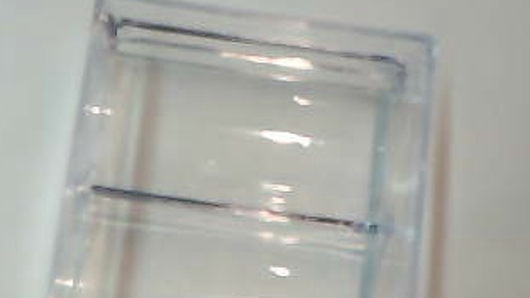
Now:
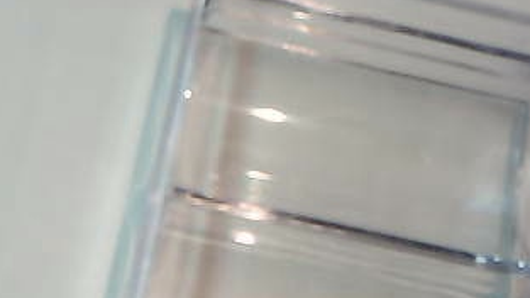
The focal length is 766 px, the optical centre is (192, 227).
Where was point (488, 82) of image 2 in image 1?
[353, 77]
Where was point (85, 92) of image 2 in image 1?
[24, 113]
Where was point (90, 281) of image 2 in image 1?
[38, 264]
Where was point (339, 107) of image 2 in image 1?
[231, 108]
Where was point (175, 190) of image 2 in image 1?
[101, 186]
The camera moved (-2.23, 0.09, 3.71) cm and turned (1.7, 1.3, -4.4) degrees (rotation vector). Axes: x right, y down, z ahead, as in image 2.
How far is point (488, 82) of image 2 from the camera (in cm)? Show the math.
Match in image 1: (353, 77)
Lens distortion: small
With the camera's turn undone = (353, 77) rotated by (-1.7, -1.3, 4.4) degrees = (344, 113)
Disparity in x = 344 − 488 = -144 px
Pixels from centre = 344 − 192 = 152 px
Depth = (focal length × move right − pixels from centre × move ahead) ÷ disparity = (766 × (-2.23) − 152 × 3.71) ÷ (-144) = (-1708.18 − 563.92) ÷ (-144) = -2272.1 ÷ (-144) = 15.8 cm
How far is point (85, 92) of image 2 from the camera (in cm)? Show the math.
Match in image 1: (24, 113)
Lens distortion: small
With the camera's turn undone = (24, 113) rotated by (-1.7, -1.3, 4.4) degrees = (15, 122)
Disparity in x = 15 − 85 = -70 px
Pixels from centre = 15 − 192 = -177 px
Depth = (focal length × move right − pixels from centre × move ahead) ÷ disparity = (766 × (-2.23) − (-177) × 3.71) ÷ (-70) = (-1708.18 − (-656.67)) ÷ (-70) = -1051.51 ÷ (-70) = 15.0 cm
